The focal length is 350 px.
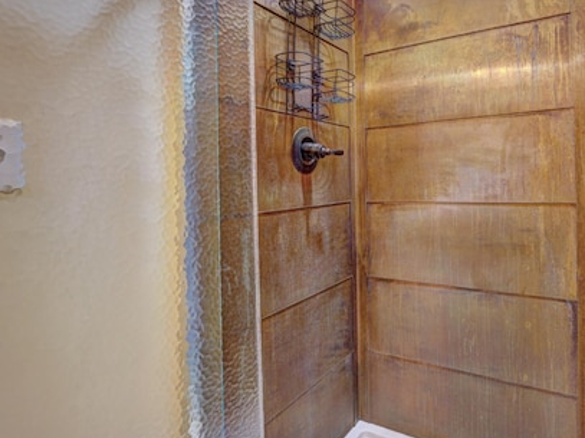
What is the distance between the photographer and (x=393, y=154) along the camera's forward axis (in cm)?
158

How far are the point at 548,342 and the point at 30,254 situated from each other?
64.2 inches

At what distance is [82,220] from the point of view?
0.82 m

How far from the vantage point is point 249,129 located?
1.08 m

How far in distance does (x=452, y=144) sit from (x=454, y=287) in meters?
0.63

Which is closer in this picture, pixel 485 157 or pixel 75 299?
pixel 75 299

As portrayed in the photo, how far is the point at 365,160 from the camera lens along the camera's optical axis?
5.47ft

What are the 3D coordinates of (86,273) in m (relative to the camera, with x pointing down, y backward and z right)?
(0.11, -0.83, -0.42)

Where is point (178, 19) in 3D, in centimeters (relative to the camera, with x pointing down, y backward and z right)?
(-52, -92, -28)

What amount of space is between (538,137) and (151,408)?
1.52m

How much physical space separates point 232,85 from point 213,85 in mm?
64

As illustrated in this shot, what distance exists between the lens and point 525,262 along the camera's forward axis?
130 cm

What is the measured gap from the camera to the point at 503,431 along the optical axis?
1.41 metres

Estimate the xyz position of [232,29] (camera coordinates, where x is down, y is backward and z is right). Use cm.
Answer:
(-57, -103, -17)

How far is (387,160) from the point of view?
5.25 ft

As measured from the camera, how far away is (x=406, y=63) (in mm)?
1497

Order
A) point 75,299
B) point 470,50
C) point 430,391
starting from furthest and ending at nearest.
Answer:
point 430,391 > point 470,50 > point 75,299

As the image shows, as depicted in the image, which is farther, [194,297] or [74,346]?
[194,297]

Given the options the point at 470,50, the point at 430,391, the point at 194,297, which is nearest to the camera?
the point at 194,297

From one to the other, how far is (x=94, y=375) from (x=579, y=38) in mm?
1797

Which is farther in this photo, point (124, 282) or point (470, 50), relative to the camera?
point (470, 50)

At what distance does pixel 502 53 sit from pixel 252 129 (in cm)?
106

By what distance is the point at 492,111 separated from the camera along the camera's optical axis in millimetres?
1302
